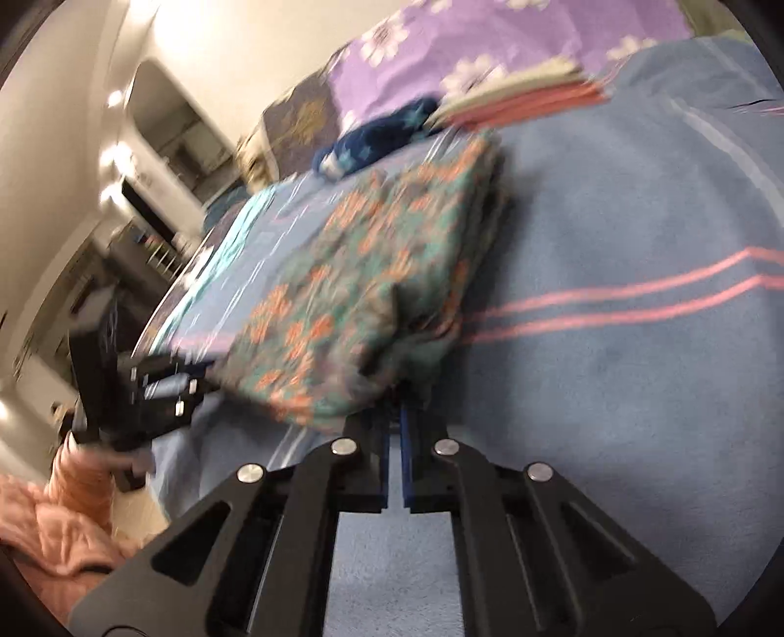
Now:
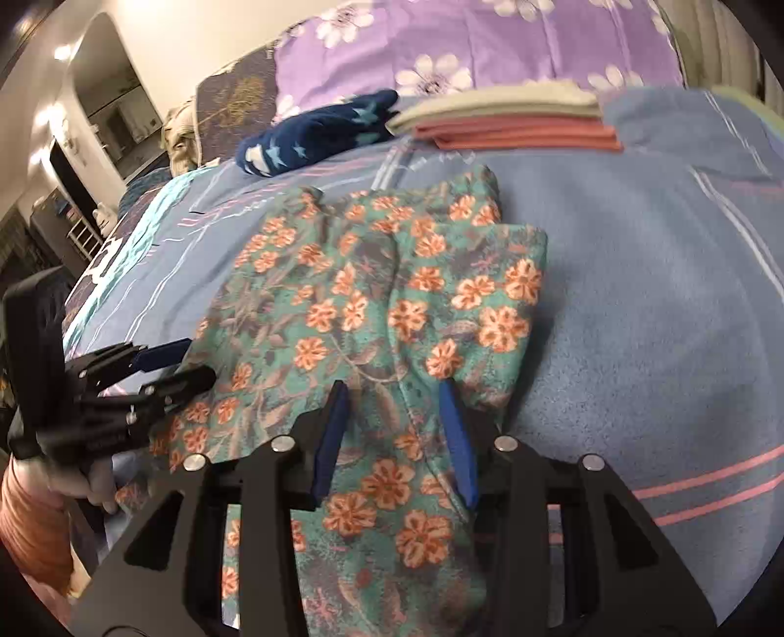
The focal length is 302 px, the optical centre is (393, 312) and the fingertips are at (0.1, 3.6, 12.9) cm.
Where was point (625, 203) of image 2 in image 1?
[607, 138]
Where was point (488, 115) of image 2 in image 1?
[500, 96]
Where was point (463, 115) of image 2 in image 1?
[482, 100]
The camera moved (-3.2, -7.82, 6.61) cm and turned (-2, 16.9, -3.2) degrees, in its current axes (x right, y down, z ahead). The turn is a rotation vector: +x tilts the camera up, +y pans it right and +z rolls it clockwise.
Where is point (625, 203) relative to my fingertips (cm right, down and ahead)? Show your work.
Match in image 1: (607, 138)
Lens distortion: too large to triangulate
Depth ~ 15.3 cm
Right of the camera ~ 16.2 cm
Down from the camera ~ -7.6 cm
From the fingertips = (right, down, depth) - fingertips = (16.2, -7.6, 15.3) - (0.1, 3.6, 12.9) = (16.1, -11.2, 2.4) cm
Is that point where the fingertips would close? no
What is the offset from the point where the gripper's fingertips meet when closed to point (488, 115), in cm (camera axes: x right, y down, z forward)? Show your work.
Match in image 1: (500, 96)
Lens distortion: too large to triangulate
Depth ~ 23.7 cm
Right of the camera ~ 9.3 cm
Down from the camera ~ -19.2 cm
From the fingertips = (right, down, depth) - fingertips = (9.3, -19.2, 23.7) - (0.1, 3.6, 12.9) = (9.2, -22.8, 10.8) cm
Is that point where the fingertips would close? no
